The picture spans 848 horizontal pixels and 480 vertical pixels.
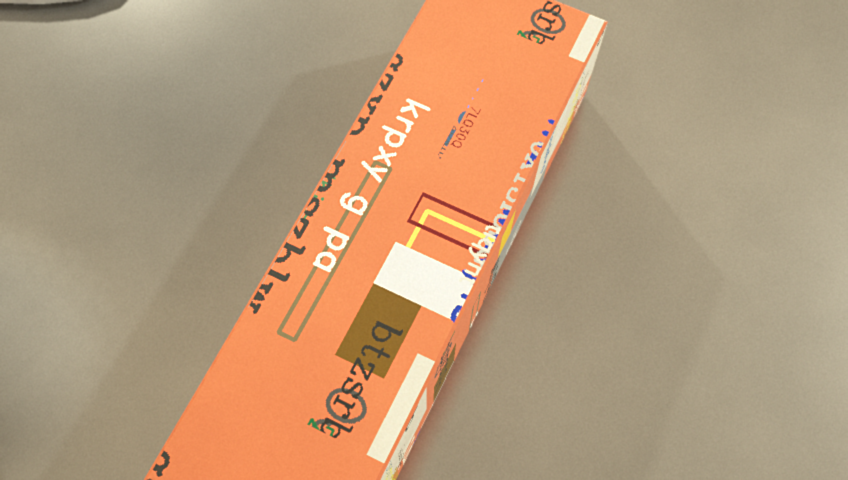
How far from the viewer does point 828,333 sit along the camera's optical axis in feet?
0.843

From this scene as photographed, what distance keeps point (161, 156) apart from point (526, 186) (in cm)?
11.4

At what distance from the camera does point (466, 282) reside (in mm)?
221

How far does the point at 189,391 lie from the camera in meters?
0.251

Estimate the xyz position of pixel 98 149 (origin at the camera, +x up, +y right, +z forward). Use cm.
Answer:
(2.7, -9.7, 27.8)

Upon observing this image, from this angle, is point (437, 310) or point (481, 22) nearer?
point (437, 310)

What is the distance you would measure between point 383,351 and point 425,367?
0.034ft

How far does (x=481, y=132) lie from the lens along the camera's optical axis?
9.29 inches

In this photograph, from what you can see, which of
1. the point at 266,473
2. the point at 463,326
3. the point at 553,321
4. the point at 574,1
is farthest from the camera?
the point at 574,1

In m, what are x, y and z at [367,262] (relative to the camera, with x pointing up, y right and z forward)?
(-0.005, -0.014, 0.223)

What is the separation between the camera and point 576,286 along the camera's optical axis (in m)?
0.262

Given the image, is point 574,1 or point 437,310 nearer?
point 437,310

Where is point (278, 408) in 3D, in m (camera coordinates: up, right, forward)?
(-0.038, -0.033, 0.210)

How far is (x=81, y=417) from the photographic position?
248 mm

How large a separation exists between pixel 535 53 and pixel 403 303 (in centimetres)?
7.7

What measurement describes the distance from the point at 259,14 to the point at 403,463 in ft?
0.487

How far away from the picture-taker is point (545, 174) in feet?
0.896

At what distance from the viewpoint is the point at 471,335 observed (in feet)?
0.842

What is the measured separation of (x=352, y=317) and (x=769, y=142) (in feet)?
0.470

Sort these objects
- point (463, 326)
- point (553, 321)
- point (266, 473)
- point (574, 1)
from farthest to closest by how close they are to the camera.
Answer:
point (574, 1) → point (553, 321) → point (463, 326) → point (266, 473)

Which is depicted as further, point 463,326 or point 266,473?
point 463,326

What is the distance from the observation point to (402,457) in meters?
0.232
